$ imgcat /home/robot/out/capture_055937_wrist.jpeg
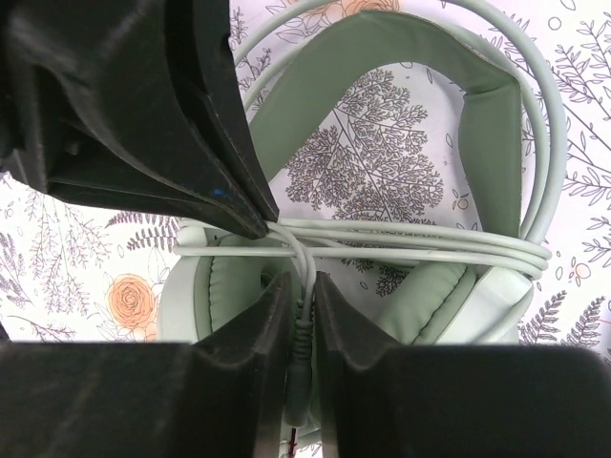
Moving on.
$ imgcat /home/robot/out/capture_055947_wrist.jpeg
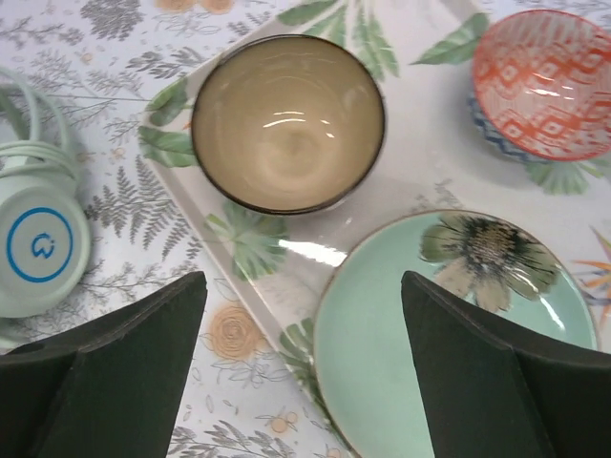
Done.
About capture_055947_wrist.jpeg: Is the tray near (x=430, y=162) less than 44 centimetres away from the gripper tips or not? Yes.
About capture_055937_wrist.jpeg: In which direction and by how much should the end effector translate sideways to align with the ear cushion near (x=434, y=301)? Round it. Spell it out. Right: five centimetres.
